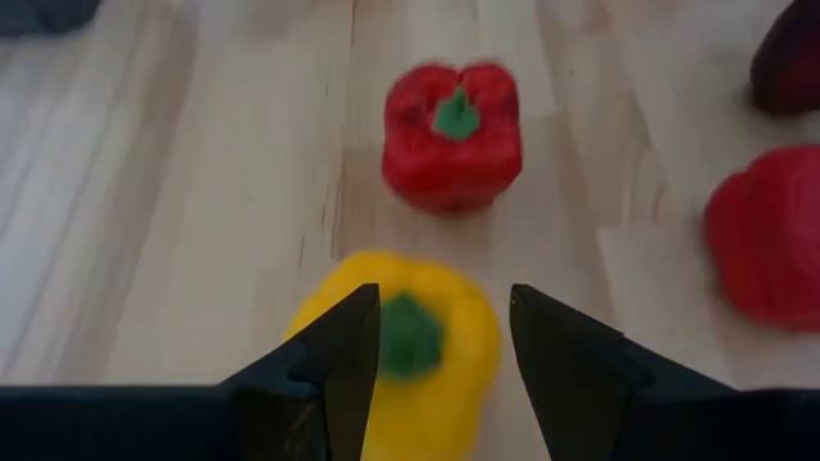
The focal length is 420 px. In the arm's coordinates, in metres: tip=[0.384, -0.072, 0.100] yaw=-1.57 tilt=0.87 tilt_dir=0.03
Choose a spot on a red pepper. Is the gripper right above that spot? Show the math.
Red pepper: pixel (451, 132)
Spot straight below the gripper: (442, 379)
Gap right in the image ≈ 0.005 m
Gap up in the image ≈ 0.085 m
Image right, in the arm's axes = (cos(yaw), sin(yaw)) = (cos(-1.57), sin(-1.57)) = (0.001, -1.000)
Image up, in the arm's axes = (-sin(yaw), cos(yaw)) = (1.000, 0.001)
Move = gap right × image right + gap up × image up = 0.005 × (0.001, -1.000) + 0.085 × (1.000, 0.001) = (0.085, -0.005) m
New position = tip + move = (0.384, -0.072) + (0.085, -0.005) = (0.469, -0.077) m
Distance to move = √(0.085² + (-0.005)²) = 0.085 m
Lined up (within 0.02 m)? 0.085 ≥ 0.02, so no
